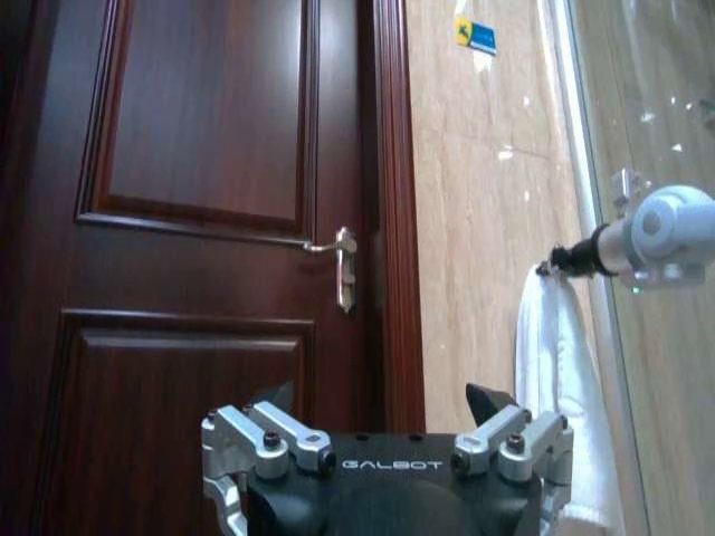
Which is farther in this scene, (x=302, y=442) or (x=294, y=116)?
(x=294, y=116)

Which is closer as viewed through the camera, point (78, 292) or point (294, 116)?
point (78, 292)

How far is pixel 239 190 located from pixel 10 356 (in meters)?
0.413

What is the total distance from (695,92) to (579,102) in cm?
65.4

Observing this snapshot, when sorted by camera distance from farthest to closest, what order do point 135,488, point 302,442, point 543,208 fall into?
point 543,208
point 135,488
point 302,442

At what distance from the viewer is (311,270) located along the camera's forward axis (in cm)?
76.0

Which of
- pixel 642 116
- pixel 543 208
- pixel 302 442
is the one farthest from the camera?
pixel 642 116

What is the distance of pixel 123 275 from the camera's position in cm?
63.7

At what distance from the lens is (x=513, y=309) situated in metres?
0.803

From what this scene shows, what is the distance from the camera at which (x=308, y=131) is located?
82.7 centimetres

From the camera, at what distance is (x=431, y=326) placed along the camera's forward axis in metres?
0.728

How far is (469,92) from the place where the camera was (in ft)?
2.930

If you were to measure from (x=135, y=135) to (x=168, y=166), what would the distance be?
0.239 feet

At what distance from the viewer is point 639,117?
112.9 cm

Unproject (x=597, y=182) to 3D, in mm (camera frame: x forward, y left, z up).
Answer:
(929, -588, 170)

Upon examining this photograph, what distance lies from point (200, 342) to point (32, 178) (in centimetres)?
34.9

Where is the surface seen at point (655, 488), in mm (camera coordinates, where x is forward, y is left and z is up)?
(784, -620, -351)

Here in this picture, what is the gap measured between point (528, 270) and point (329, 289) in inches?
18.06

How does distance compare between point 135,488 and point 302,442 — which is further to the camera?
point 135,488

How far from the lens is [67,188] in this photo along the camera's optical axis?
2.078ft

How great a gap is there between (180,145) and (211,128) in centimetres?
6.7

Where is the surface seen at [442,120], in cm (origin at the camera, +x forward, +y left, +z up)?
(84.8, -17.8, 26.4)

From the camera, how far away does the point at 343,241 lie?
786 millimetres
